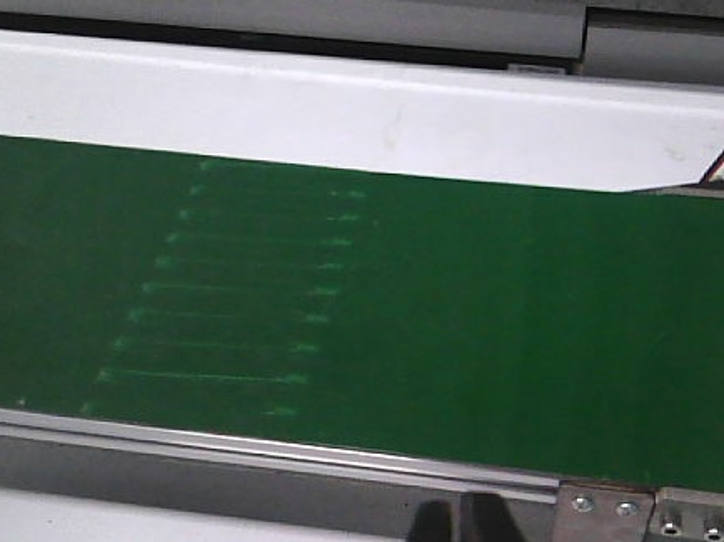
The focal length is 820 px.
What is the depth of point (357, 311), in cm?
33.3
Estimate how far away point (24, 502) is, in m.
0.36
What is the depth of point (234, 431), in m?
0.30
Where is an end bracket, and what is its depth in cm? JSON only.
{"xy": [603, 529], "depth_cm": 30.2}
